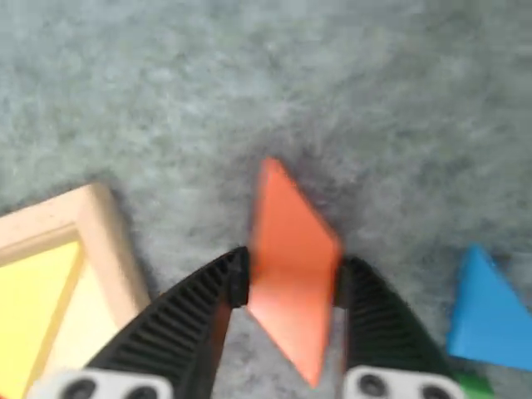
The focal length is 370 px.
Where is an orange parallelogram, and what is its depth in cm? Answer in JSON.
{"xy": [289, 292], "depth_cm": 11.8}
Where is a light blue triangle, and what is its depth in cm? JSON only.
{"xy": [486, 321], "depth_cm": 10.9}
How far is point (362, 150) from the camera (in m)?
0.114
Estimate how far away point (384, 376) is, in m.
0.075
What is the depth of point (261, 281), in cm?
11.9
